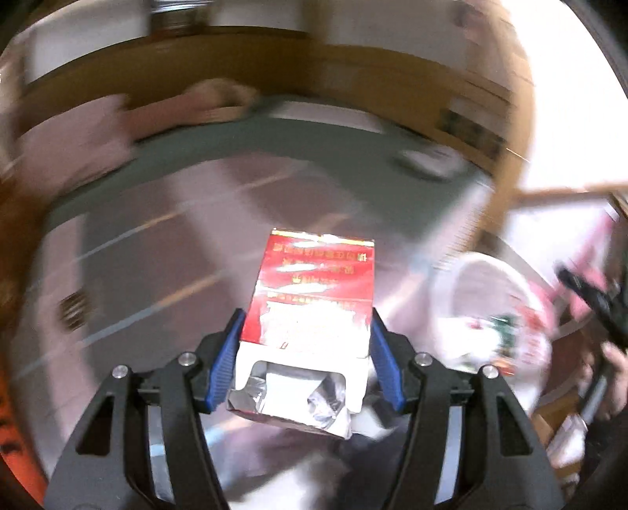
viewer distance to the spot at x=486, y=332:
33cm.
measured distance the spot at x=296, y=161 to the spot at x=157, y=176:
40cm.
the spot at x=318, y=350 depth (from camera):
9cm.
